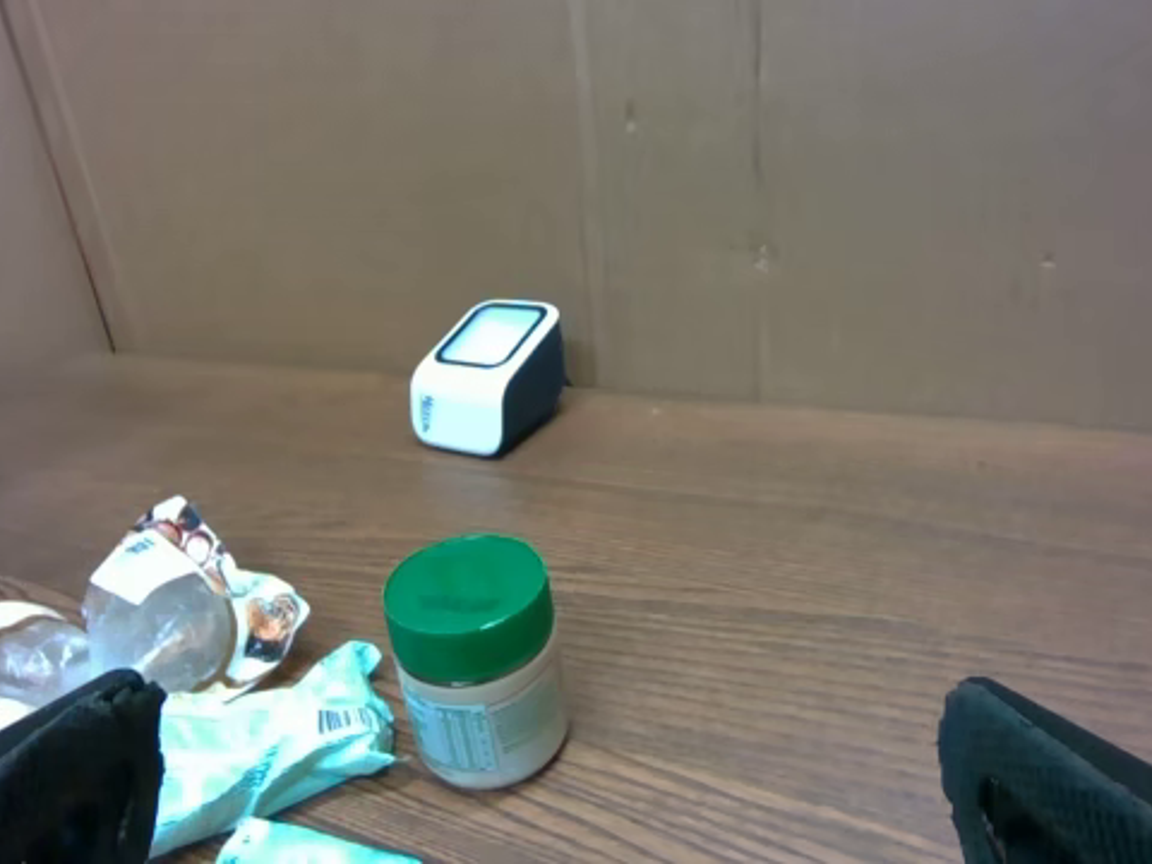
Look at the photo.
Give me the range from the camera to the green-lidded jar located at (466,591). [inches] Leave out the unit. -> 11.9
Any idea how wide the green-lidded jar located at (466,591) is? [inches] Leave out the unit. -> 2.4
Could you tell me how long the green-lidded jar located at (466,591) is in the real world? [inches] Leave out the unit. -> 4.0
